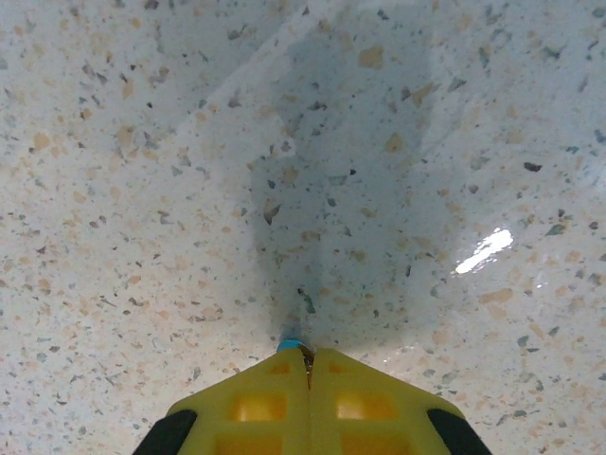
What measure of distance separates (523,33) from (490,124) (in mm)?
16

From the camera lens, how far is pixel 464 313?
90 millimetres

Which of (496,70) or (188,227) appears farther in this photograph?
(188,227)

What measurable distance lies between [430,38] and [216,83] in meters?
0.043

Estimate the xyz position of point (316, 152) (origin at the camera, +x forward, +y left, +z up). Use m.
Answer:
(0.079, -0.003, 0.017)

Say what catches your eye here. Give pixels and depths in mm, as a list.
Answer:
- thin blue-tipped key (292,345): 98 mm

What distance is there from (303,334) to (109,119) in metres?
0.069

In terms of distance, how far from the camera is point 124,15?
0.241 feet

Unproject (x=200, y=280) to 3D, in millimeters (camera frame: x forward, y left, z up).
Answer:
(95, 27, -13)

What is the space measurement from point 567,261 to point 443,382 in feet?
0.142

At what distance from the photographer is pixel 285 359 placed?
0.084m

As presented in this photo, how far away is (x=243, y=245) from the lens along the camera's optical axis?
0.090 m

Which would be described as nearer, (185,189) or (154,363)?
(185,189)

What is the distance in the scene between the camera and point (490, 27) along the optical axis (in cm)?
6.7

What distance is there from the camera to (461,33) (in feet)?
0.222

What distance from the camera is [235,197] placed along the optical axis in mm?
85

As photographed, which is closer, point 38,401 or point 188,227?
point 188,227

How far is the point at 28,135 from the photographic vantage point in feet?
0.282
